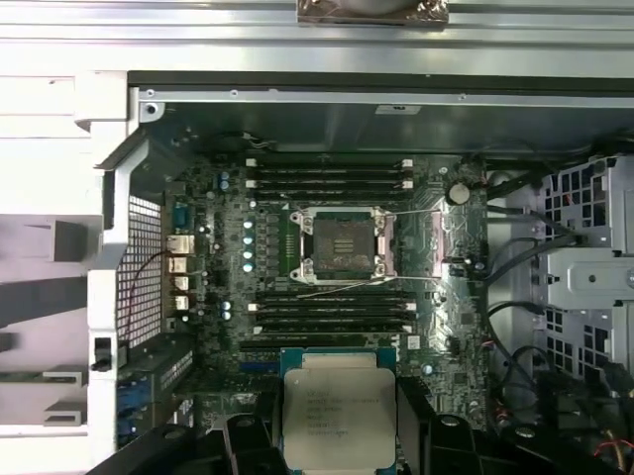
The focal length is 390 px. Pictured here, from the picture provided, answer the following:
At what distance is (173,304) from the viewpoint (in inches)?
14.17

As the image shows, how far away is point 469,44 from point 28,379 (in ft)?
1.823

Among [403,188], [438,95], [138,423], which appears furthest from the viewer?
[403,188]

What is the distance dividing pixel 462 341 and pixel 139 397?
29.0 cm

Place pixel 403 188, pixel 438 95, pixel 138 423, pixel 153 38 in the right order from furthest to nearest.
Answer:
pixel 153 38 > pixel 403 188 > pixel 138 423 > pixel 438 95

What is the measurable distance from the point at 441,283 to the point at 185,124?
272 millimetres

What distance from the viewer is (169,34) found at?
404 mm

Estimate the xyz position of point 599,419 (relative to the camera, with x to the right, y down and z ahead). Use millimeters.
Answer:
(223, 139, 305)

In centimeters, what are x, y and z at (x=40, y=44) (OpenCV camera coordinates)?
(-28.6, -20.5, 40.0)

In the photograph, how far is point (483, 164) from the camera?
391 mm

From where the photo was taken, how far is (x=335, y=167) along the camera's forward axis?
1.260 feet

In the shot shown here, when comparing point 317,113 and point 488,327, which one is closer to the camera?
point 317,113

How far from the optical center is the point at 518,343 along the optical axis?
1.311 ft

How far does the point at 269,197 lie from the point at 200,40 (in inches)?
7.30

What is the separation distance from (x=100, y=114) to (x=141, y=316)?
0.148 metres

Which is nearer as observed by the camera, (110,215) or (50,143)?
(110,215)

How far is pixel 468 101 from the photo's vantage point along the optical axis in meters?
0.239

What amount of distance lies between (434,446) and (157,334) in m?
0.286

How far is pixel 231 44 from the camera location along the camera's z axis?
40.6 centimetres

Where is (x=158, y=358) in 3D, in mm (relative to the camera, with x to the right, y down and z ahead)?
(-121, 89, 299)

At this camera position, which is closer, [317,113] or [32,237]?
[317,113]

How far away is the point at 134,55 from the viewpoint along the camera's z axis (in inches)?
15.83

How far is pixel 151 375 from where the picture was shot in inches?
10.54
